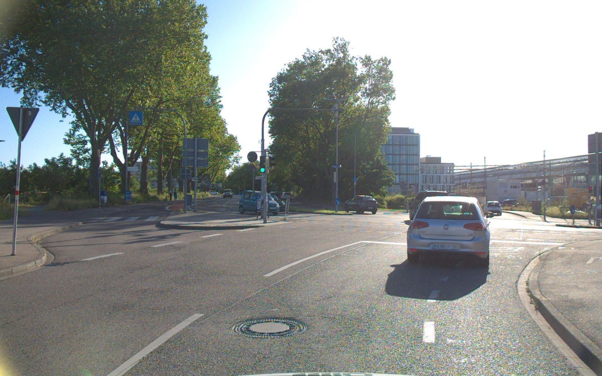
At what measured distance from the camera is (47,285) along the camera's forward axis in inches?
323

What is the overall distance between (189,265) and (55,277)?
2.46 metres

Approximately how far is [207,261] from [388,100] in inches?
2284

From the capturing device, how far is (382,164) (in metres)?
70.6

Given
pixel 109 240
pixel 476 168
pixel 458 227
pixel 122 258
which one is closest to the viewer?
pixel 458 227

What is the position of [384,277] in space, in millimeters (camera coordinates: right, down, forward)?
(1387, 1557, 8978)

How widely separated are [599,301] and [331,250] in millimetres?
6958

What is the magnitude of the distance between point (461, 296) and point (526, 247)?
26.7 ft

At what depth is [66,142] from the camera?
44.2 m

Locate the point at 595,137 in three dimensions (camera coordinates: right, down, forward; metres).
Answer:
(18.94, -2.98, 33.14)

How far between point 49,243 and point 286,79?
49.4 metres

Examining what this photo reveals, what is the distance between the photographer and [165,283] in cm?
828

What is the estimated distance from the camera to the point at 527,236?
18.0 metres

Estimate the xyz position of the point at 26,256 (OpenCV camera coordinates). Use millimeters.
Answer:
(-6040, 1463, 10930)

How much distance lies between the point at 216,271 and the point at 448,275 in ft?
14.0

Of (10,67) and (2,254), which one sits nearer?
(2,254)

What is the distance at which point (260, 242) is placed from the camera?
584 inches

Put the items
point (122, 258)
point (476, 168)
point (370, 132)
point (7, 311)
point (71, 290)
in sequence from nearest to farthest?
point (7, 311) < point (71, 290) < point (122, 258) < point (476, 168) < point (370, 132)

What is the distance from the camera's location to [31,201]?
131ft

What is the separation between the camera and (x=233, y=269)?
383 inches

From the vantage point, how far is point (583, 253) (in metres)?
12.1

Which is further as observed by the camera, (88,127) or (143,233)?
(88,127)
